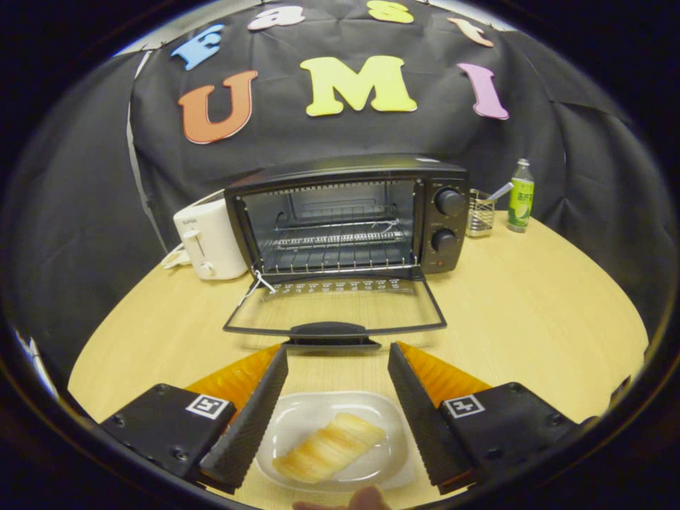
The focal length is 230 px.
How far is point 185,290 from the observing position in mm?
381

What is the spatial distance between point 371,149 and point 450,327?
613 mm

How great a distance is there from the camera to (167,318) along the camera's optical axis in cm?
30.4

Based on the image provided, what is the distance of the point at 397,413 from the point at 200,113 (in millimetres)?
970

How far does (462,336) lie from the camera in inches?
9.06

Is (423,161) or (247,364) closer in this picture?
(247,364)

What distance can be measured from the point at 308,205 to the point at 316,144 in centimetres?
28.2

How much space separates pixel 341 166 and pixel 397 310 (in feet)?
0.807

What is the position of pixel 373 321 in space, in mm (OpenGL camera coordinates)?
(44, -99, -283)

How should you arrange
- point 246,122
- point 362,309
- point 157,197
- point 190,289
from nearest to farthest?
point 362,309 → point 190,289 → point 246,122 → point 157,197

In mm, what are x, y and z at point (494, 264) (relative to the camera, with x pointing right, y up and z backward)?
(284, -19, -350)

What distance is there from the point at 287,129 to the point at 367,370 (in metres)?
0.721

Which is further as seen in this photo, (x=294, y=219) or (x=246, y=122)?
(x=246, y=122)

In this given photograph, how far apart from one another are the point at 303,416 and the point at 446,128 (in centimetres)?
87.1

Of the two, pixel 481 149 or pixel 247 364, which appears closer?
pixel 247 364

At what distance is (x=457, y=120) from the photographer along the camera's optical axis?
556mm

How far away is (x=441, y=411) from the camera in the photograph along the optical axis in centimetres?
6.1

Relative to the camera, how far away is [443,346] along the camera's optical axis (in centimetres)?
22.3

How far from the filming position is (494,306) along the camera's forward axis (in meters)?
0.260

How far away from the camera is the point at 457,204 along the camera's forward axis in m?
0.256

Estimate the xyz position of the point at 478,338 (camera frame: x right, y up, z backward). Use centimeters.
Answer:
(16.7, -11.4, -21.9)

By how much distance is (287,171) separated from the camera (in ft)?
1.074

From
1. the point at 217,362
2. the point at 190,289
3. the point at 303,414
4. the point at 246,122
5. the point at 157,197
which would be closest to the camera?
the point at 303,414
